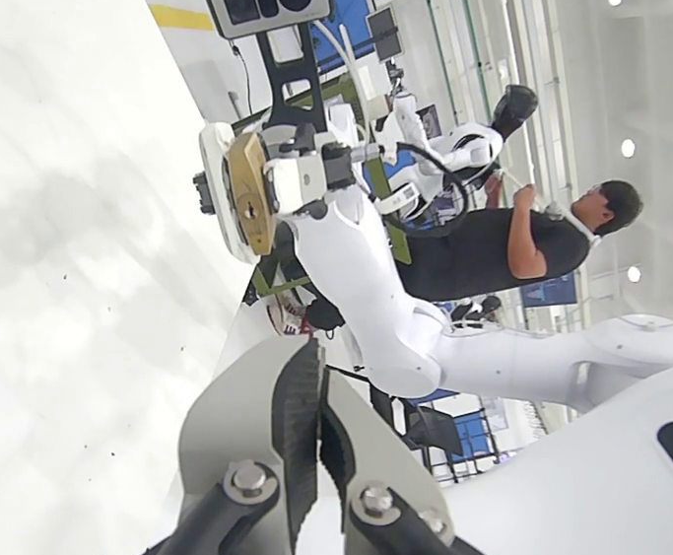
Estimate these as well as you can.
Tell me the distance between the camera and the padlock near (248, 192). Use cm. Roughly is fine. Just the number.
=> 20
What is the direct line distance between pixel (660, 296) and the padlock near (248, 192) (cm)? Roughly is fine. Just the number.
=> 622
Is pixel (231, 470) at a shallower depth than pixel (126, 362)?
=> Yes.
How far does pixel (231, 470) sit from pixel (256, 423) (cm)? Roughly is fine. Just the number.
=> 1
If I'm looking through this camera, how far away is pixel (266, 544) (cm)? Roughly is fine. Just the number.
=> 8
